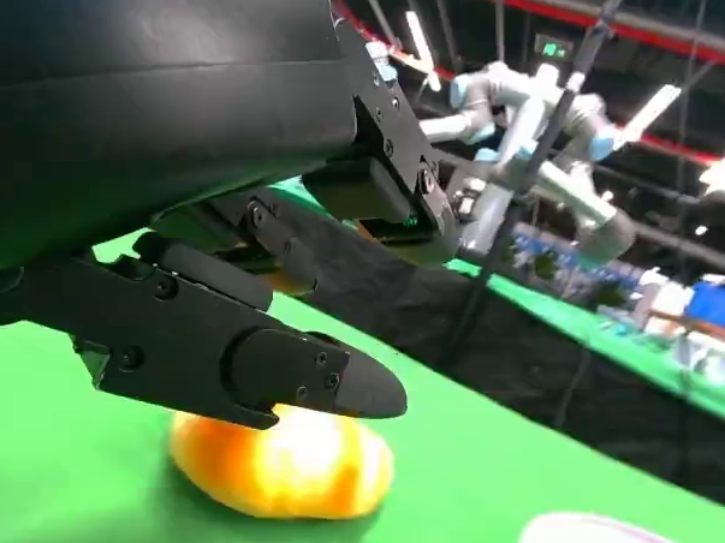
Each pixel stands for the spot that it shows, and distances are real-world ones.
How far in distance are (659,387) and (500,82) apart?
1293mm

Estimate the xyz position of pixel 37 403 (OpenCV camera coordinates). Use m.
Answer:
(-0.149, 0.061, 0.215)

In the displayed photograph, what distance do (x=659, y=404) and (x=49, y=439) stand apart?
0.94m

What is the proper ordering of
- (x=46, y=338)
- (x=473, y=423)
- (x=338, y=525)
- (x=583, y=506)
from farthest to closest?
1. (x=473, y=423)
2. (x=583, y=506)
3. (x=46, y=338)
4. (x=338, y=525)

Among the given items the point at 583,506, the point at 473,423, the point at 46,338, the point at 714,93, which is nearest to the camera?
the point at 46,338

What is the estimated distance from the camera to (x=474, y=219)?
1.64 meters

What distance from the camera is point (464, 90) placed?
1813 mm

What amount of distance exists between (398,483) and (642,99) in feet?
18.48

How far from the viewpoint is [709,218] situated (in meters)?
5.20

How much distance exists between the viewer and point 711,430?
2.669 ft

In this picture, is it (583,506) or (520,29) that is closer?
(583,506)

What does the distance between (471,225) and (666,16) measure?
306.9 cm

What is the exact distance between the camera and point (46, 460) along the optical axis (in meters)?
0.18

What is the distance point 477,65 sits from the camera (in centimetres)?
509.4

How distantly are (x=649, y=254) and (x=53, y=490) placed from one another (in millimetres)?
6191

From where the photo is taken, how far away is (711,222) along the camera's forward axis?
5.19 metres

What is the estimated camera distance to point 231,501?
6.99 inches

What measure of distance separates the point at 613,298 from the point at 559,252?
29.19 inches

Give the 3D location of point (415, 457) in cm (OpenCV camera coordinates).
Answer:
(3.5, 12.3, 31.0)

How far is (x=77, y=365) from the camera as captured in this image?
259 mm

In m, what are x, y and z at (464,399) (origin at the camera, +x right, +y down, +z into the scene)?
(0.104, 0.131, 0.480)

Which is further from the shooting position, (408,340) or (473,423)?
(408,340)

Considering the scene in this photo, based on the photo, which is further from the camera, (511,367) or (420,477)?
(511,367)
